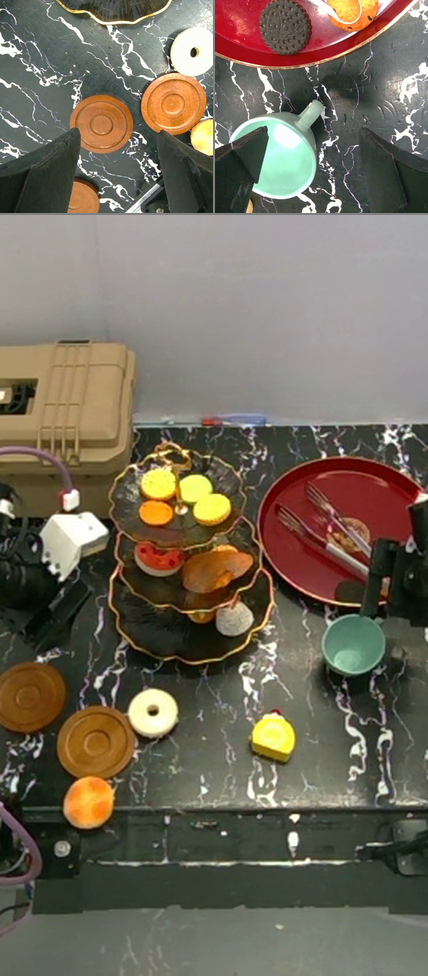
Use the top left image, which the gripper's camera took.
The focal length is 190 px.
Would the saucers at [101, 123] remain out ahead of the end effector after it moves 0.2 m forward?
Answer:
no
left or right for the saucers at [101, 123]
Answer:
left
